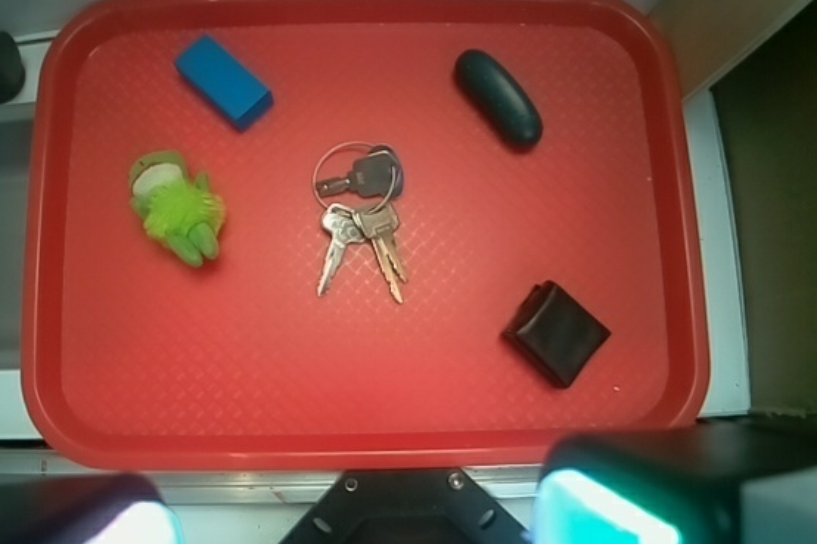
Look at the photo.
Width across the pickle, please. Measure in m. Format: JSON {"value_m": 0.03}
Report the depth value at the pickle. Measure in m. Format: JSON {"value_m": 0.30}
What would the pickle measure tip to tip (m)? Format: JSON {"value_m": 0.07}
